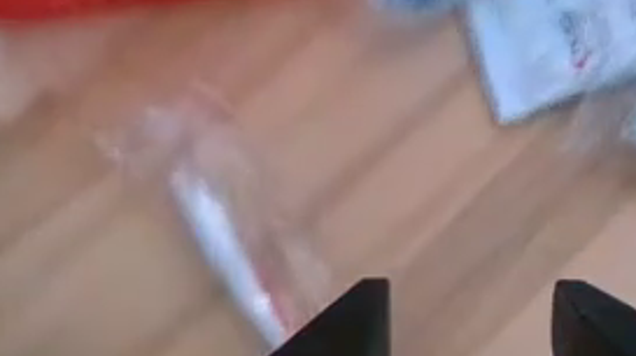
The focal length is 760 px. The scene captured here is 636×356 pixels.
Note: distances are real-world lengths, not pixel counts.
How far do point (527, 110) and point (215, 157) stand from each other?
2.95 inches

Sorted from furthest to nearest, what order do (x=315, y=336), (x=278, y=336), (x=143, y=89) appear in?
1. (x=143, y=89)
2. (x=278, y=336)
3. (x=315, y=336)

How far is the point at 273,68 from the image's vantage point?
18.7 centimetres

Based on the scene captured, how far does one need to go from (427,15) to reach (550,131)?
42 mm

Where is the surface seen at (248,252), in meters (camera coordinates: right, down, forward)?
(-0.015, 0.017, 0.173)

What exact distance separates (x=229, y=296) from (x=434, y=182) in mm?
54

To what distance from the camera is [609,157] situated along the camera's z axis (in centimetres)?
17.7

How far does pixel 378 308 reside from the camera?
0.313ft

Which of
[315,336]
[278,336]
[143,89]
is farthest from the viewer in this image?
[143,89]

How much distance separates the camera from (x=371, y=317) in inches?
3.61

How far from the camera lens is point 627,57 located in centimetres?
17.4

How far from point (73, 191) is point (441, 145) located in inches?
3.37

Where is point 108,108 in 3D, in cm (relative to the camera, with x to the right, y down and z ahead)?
(-4.9, -1.7, 18.5)

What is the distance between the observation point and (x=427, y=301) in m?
0.168

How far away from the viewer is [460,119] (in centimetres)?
18.1

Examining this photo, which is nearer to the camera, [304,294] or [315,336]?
[315,336]

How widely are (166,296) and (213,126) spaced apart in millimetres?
41

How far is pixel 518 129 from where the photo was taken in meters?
0.180

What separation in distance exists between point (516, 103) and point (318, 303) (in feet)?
0.220

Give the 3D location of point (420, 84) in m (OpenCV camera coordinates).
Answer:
(0.026, -0.023, 0.185)

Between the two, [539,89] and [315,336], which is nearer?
[315,336]

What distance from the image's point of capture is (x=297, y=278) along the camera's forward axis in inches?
6.72
